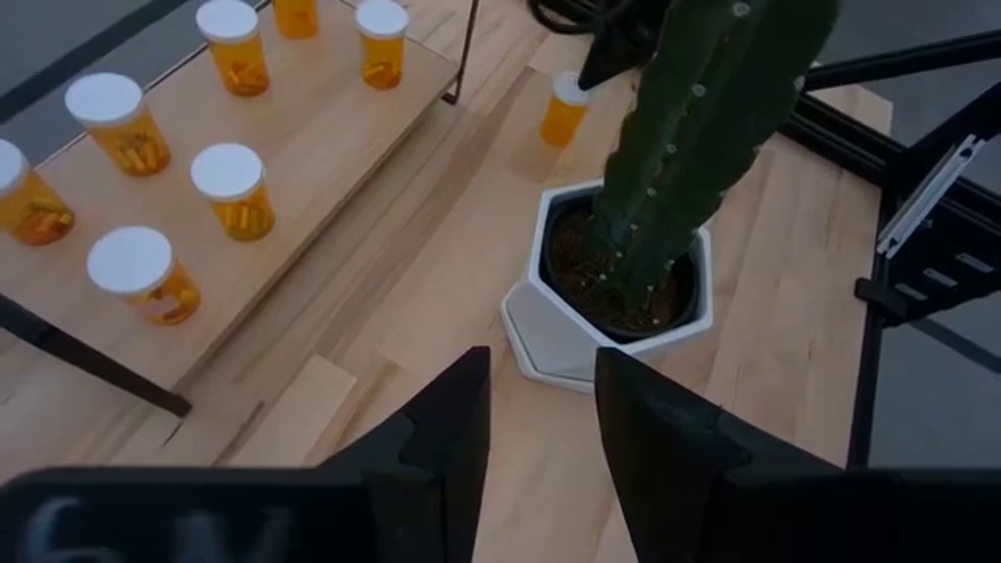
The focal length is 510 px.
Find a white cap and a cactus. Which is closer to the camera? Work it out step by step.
White cap: pixel (130, 260), depth ≈ 30.3 cm
Cactus: pixel (739, 47), depth ≈ 19.1 cm
Depths: 19.1 < 30.3
Answer: cactus
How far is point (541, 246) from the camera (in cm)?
34.4
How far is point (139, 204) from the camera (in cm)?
39.0
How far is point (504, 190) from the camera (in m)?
0.525
